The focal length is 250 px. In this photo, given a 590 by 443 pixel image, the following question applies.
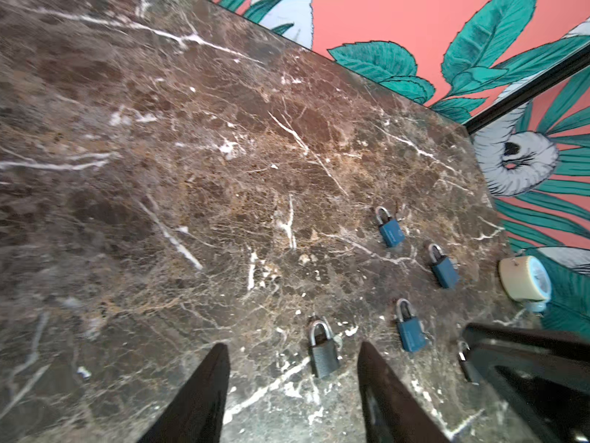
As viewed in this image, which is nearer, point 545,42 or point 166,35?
point 166,35

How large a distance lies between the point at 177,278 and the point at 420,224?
417 millimetres

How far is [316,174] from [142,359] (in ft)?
0.940

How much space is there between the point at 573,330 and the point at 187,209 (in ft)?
2.782

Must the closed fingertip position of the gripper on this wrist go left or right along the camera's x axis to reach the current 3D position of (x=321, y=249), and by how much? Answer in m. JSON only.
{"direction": "right", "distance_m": 0.038}

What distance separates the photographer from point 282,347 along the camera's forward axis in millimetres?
266

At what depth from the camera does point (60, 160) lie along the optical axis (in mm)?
216

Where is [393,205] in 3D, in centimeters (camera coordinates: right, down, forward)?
(17.3, -2.8, 44.3)

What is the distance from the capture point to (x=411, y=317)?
368mm

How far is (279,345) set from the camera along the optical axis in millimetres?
265

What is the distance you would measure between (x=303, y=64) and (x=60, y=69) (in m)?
0.343

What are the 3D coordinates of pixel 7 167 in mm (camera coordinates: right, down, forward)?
(-237, -41, 196)

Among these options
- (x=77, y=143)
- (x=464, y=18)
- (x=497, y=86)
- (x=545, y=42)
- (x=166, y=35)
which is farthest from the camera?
(x=497, y=86)

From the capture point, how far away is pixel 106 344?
0.196 m

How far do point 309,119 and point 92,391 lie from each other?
0.389 metres

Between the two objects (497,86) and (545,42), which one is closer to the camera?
(545,42)

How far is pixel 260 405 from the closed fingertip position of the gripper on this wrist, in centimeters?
18.6

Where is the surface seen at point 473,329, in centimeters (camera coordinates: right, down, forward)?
(15.5, 8.7, 22.2)

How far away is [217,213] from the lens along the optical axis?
0.276 m

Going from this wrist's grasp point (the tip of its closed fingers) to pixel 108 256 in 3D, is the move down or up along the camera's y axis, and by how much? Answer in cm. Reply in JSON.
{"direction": "up", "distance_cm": 2.0}

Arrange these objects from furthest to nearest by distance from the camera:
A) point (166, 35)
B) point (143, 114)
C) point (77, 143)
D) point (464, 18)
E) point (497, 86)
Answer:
point (497, 86)
point (464, 18)
point (166, 35)
point (143, 114)
point (77, 143)

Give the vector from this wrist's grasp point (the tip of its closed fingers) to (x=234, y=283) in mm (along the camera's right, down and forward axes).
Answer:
(-61, 12, 166)

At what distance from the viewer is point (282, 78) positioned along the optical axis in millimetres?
400

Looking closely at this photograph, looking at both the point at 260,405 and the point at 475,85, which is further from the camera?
the point at 475,85

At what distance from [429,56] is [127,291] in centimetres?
69.7

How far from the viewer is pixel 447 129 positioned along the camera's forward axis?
2.181ft

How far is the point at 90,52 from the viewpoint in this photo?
0.845 ft
